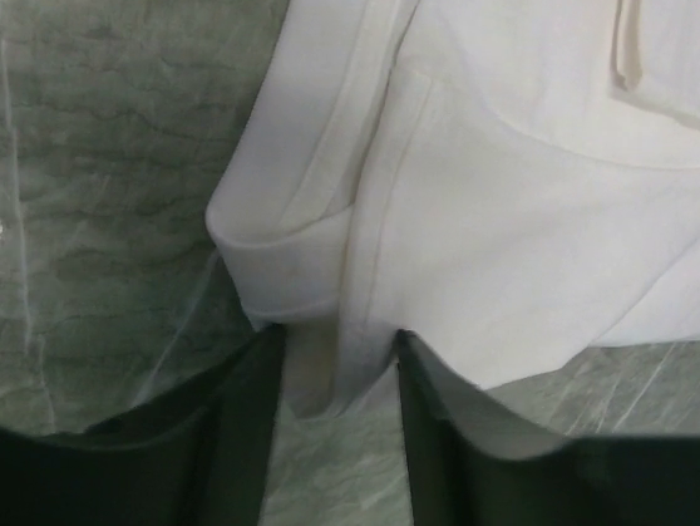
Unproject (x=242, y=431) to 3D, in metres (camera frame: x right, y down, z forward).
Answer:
(-0.021, 0.033, 0.096)

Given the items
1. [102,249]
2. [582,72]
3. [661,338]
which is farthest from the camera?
[661,338]

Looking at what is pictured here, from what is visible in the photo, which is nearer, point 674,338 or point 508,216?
point 508,216

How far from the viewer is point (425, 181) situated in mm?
149

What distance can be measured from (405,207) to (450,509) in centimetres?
10.2

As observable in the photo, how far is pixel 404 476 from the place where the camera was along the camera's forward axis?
0.699 feet

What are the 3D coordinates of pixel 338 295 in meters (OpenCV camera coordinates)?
(-0.003, 0.010, 0.144)

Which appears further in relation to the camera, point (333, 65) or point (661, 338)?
point (661, 338)

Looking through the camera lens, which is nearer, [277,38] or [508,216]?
[277,38]

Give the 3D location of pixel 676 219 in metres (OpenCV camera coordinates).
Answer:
(0.146, -0.020, 0.215)

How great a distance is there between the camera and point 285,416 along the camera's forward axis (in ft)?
0.553

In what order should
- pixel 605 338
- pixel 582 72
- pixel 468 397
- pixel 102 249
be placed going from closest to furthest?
pixel 468 397 → pixel 102 249 → pixel 582 72 → pixel 605 338

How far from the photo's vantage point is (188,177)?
0.415 ft

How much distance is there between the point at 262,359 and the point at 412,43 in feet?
0.307

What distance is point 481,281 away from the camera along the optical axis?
0.171m

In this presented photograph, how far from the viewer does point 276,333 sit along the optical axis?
13.7cm

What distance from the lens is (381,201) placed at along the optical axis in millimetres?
143

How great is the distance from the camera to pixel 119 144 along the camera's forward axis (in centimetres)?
11.6

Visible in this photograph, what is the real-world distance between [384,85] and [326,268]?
0.053 meters

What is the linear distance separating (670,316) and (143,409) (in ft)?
0.866

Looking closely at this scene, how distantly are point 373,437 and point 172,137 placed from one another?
135 mm

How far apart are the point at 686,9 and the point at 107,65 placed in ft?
0.631

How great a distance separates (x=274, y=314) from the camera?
141 millimetres
